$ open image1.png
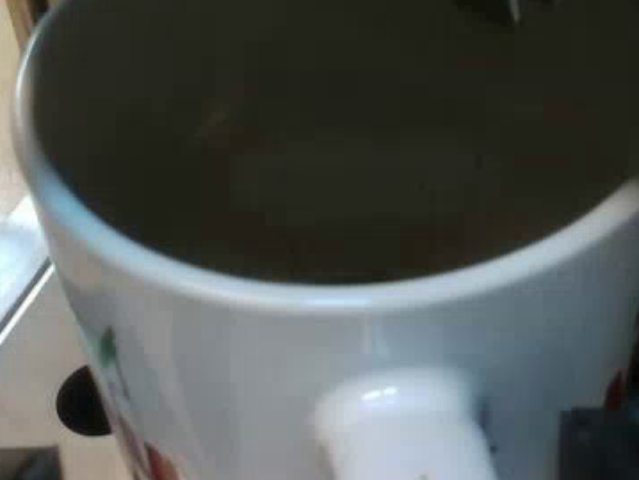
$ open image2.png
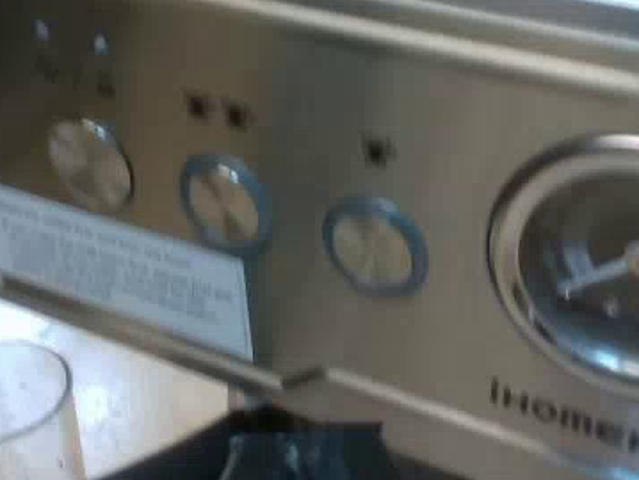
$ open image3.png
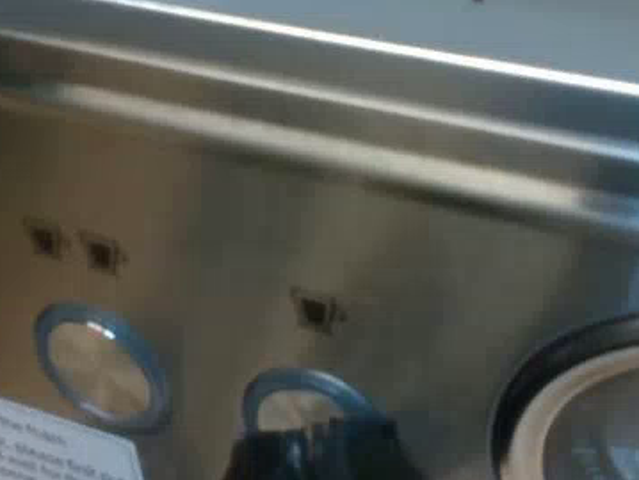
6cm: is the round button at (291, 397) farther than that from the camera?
yes

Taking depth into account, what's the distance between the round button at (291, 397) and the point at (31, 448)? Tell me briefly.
approx 5.0cm

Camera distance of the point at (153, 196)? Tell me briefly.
Depth: 11.3cm.

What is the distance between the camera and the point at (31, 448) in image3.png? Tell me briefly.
15.3cm.

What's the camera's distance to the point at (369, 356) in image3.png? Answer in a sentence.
It's 11.4cm away.

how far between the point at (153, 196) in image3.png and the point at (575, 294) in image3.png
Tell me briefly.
Estimated: 4.4cm.

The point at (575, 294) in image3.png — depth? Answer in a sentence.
The point at (575, 294) in image3.png sits about 9.8cm away.

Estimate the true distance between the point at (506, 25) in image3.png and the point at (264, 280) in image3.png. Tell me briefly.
Straight line: 3.6cm.

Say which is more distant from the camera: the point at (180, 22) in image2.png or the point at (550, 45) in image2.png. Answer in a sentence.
It would be the point at (180, 22) in image2.png.

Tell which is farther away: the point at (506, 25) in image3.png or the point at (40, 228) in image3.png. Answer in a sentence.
It would be the point at (40, 228) in image3.png.

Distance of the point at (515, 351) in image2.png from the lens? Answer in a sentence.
I'd estimate 18.3cm.

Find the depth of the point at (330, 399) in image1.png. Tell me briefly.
About 11.3cm from the camera.

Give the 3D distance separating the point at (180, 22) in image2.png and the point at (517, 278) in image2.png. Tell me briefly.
Looks like 6.9cm.

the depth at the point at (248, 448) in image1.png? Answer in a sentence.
I'd say 12.5cm.

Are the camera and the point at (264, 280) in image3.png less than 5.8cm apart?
no

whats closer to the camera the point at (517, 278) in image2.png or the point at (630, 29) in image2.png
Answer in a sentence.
It looks like the point at (630, 29) in image2.png is nearer.

